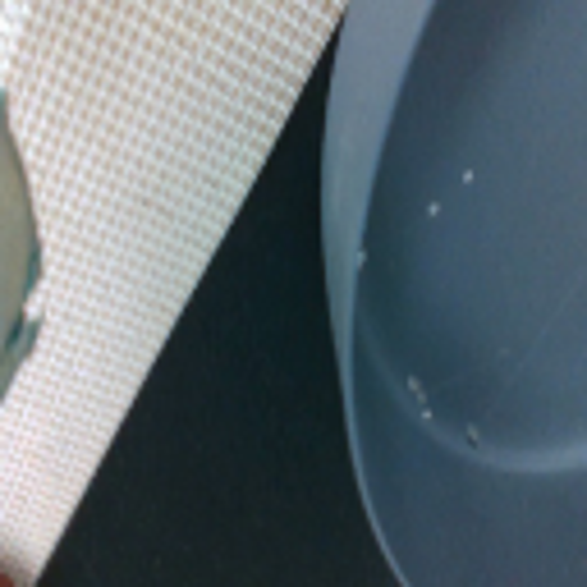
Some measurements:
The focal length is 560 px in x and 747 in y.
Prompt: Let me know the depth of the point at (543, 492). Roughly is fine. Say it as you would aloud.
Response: Thirteen centimetres.

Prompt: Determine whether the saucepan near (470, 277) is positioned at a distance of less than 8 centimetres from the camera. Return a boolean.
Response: False

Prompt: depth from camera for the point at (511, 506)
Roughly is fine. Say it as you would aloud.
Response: Thirteen centimetres.

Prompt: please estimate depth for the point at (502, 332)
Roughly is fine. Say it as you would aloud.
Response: Twelve centimetres.

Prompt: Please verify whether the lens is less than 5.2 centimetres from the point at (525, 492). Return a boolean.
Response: False

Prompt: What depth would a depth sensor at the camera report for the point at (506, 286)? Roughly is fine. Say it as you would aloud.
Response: Eleven centimetres.

